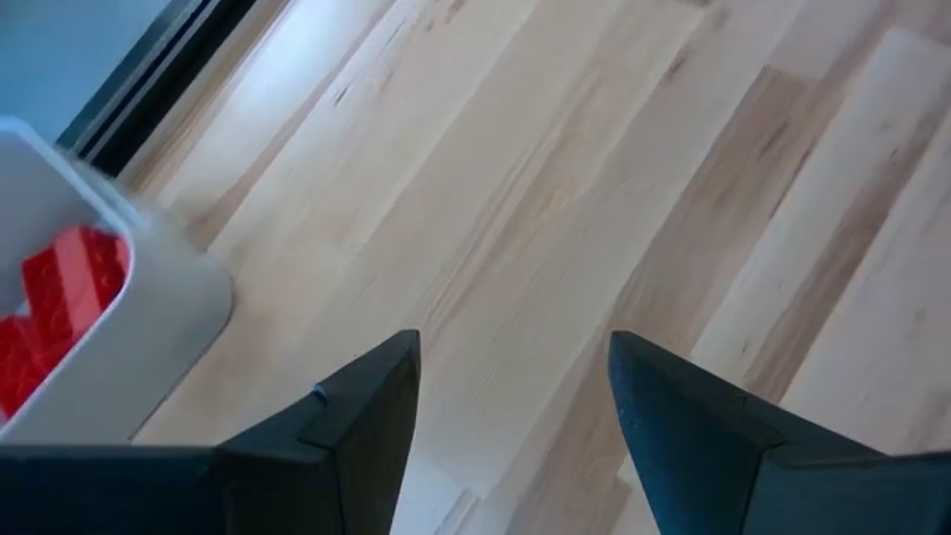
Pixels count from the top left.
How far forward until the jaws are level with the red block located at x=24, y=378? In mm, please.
139 mm
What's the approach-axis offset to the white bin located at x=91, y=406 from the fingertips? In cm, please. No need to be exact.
10 cm
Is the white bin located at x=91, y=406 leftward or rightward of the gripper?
left
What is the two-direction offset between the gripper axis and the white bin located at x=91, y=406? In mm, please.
left 197 mm, down 84 mm
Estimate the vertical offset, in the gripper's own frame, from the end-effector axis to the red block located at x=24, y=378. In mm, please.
down 96 mm
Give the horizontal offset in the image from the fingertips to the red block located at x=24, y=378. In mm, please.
left 272 mm
